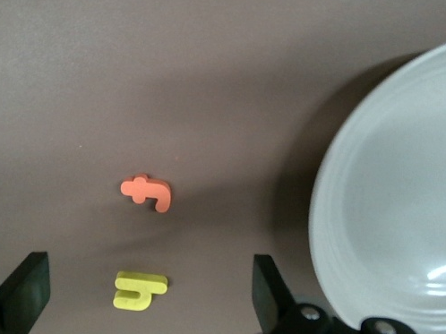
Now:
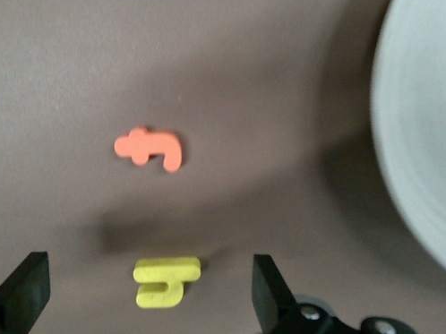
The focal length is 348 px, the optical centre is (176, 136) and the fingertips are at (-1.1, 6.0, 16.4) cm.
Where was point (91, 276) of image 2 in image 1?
[81, 278]
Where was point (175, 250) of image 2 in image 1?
[150, 269]
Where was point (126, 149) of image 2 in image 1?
[129, 191]
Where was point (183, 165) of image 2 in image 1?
[170, 208]
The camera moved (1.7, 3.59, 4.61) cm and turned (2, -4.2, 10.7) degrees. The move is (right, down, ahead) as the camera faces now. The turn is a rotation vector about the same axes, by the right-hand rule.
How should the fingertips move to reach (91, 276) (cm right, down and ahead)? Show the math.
In image 1: (81, 278)
Lens distortion: small
Corrected for the turn = (81, 278) rotated by (-2, 4.2, -10.7) degrees = (135, 303)
Disparity in x = 135 − 91 = 44 px
Pixels from centre = 135 − 176 = -41 px
Depth = (focal length × move right − pixels from centre × move ahead) ÷ disparity = (348 × 1.7 − (-41) × 4.61) ÷ 44 = (591.6 − (-189.01)) ÷ 44 = 780.61 ÷ 44 = 17.7 cm
Right of the camera = (x − centre x) × depth ÷ focal length = (91 − 176) × 17.7 ÷ 348 = -4.3 cm
Down from the camera = (y − centre y) × depth ÷ focal length = (276 − 136) × 17.7 ÷ 348 = 7.1 cm
Offset = (right, down, depth) − fingertips = (-4.3, 7.1, 17.7) − (-1.1, 6.0, 16.4) = (-3.2, 1.1, 1.3) cm
Between the fingers? maybe
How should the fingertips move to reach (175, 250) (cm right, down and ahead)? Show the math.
In image 1: (150, 269)
Lens distortion: small
Corrected for the turn = (150, 269) rotated by (-2, 4.2, -10.7) degrees = (202, 283)
Disparity in y = 283 − 250 = 33 px
Pixels from centre = 283 − 136 = 147 px
Depth = (focal length × move down − pixels from centre × move ahead) ÷ disparity = (348 × 3.59 − 147 × 4.61) ÷ 33 = (1249.32 − 677.67) ÷ 33 = 571.65 ÷ 33 = 17.3 cm
Right of the camera = (x − centre x) × depth ÷ focal length = (175 − 176) × 17.3 ÷ 348 = 0.0 cm
Down from the camera = (y − centre y) × depth ÷ focal length = (250 − 136) × 17.3 ÷ 348 = 5.7 cm
Offset = (right, down, depth) − fingertips = (0.0, 5.7, 17.3) − (-1.1, 6.0, 16.4) = (1.1, -0.3, 0.9) cm
Between the fingers? maybe
